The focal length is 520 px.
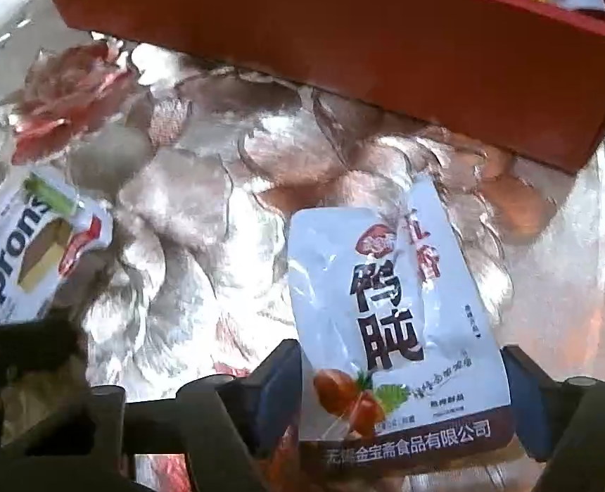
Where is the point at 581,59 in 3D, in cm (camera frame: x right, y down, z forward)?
(7.9, -5.5, 12.9)

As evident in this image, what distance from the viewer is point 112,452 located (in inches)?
2.75

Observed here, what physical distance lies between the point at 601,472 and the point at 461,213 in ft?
0.414

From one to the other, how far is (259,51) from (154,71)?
58 mm

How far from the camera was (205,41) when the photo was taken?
216 mm

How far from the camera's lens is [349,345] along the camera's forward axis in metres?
0.136

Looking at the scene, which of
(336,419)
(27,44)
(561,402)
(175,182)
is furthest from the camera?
(27,44)

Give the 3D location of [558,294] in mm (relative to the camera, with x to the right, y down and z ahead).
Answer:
(84, 17, 158)

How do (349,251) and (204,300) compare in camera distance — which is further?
(204,300)

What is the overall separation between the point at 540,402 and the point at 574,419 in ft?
0.062

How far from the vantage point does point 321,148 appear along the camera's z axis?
19.7 centimetres

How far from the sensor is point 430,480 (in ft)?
0.444

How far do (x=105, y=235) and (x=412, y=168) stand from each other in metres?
0.116

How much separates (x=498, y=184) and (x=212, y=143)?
112 mm

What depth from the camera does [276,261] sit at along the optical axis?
0.180 m

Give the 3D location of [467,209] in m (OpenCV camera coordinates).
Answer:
(0.057, -0.013, 0.176)

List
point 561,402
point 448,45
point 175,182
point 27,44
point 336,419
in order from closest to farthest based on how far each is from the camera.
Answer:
point 561,402, point 336,419, point 448,45, point 175,182, point 27,44

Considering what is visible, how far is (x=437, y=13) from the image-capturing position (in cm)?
14.4

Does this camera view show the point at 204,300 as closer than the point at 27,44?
Yes

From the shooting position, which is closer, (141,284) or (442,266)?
(442,266)

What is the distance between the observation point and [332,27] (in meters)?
0.172

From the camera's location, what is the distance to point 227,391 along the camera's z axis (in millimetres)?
103

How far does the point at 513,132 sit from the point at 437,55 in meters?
0.041
